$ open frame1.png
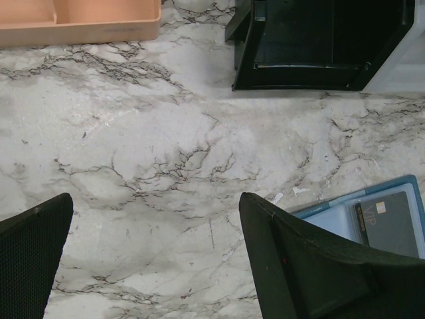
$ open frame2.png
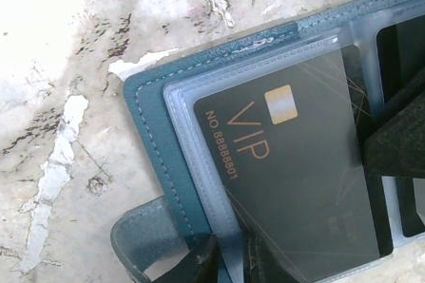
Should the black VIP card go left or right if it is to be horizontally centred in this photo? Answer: Left
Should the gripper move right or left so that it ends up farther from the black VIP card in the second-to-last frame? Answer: Left
